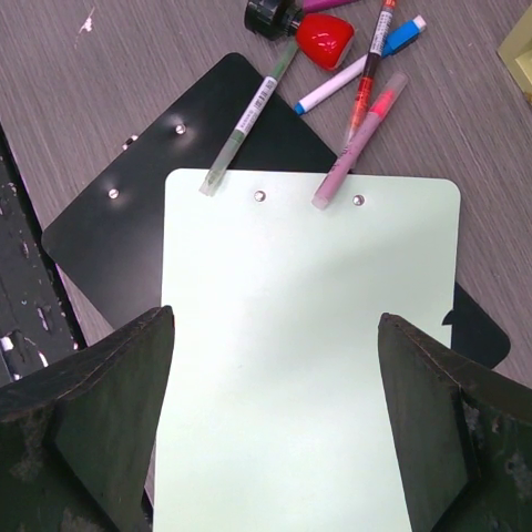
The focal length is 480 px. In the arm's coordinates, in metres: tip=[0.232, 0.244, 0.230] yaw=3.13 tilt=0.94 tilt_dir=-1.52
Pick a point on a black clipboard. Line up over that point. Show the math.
Black clipboard: at (101, 241)
Where the gripper would land: (301, 307)
Error right in the image ≈ -0.157 m
Error up in the image ≈ 0.051 m
Image right, in the arm's axes = (cos(yaw), sin(yaw)) = (cos(3.13), sin(3.13)) = (-1.000, 0.012)
Image up, in the arm's axes = (-sin(yaw), cos(yaw)) = (-0.012, -1.000)
Move = error right · image right + error up · image up = -0.157 · (-1.000, 0.012) + 0.051 · (-0.012, -1.000) = (0.156, -0.053) m
Target = tip + move = (0.232, 0.244) + (0.156, -0.053) = (0.388, 0.191) m
Length of the move = √(0.156² + (-0.053)²) = 0.165 m
Lined up already (within 0.02 m)? 0.165 ≥ 0.02, so no
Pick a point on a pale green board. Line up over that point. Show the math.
Pale green board: at (287, 274)
Where the gripper would land: (301, 307)
Error right in the image ≈ -0.010 m
Error up in the image ≈ 0.025 m
Image right, in the arm's axes = (cos(yaw), sin(yaw)) = (cos(3.13), sin(3.13)) = (-1.000, 0.012)
Image up, in the arm's axes = (-sin(yaw), cos(yaw)) = (-0.012, -1.000)
Move = error right · image right + error up · image up = -0.010 · (-1.000, 0.012) + 0.025 · (-0.012, -1.000) = (0.010, -0.025) m
Target = tip + move = (0.232, 0.244) + (0.010, -0.025) = (0.242, 0.219) m
Length of the move = √(0.010² + (-0.025)²) = 0.027 m
Lined up already (within 0.02 m)? 0.027 ≥ 0.02, so no
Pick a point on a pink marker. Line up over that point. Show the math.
Pink marker: at (388, 96)
Where the gripper would land: (301, 307)
Error right in the image ≈ 0.064 m
Error up in the image ≈ 0.155 m
Image right, in the arm's axes = (cos(yaw), sin(yaw)) = (cos(3.13), sin(3.13)) = (-1.000, 0.012)
Image up, in the arm's axes = (-sin(yaw), cos(yaw)) = (-0.012, -1.000)
Move = error right · image right + error up · image up = 0.064 · (-1.000, 0.012) + 0.155 · (-0.012, -1.000) = (-0.066, -0.154) m
Target = tip + move = (0.232, 0.244) + (-0.066, -0.154) = (0.166, 0.090) m
Length of the move = √((-0.066)² + (-0.154)²) = 0.168 m
Lined up already (within 0.02 m)? 0.168 ≥ 0.02, so no
